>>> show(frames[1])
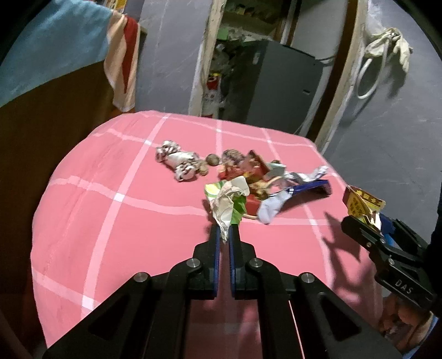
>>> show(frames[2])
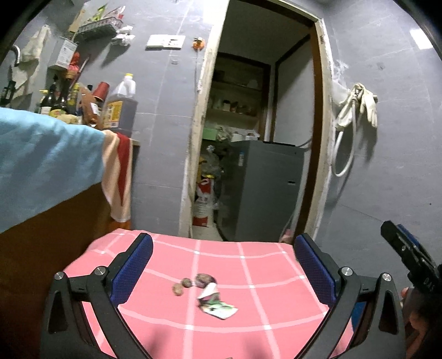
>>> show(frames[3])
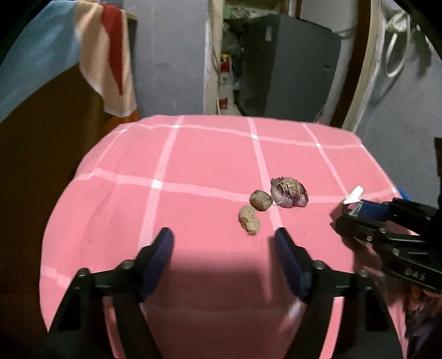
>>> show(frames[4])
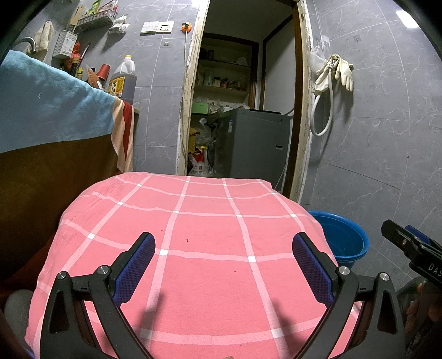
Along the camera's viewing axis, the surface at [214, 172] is 1696 millimeters out.
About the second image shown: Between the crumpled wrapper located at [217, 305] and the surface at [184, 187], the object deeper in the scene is the surface at [184, 187].
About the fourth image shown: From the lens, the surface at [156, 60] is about 623 millimeters away.
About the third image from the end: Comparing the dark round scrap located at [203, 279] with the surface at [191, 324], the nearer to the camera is the surface at [191, 324].
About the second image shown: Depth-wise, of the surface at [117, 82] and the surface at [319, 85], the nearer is the surface at [117, 82].
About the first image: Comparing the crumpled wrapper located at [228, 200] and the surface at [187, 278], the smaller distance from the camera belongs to the surface at [187, 278].
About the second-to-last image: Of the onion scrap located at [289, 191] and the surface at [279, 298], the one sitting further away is the onion scrap located at [289, 191].
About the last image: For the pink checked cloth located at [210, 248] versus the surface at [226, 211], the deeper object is the surface at [226, 211].
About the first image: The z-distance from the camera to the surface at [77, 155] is 149 millimeters.
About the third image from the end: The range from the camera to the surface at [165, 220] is 709 millimeters.
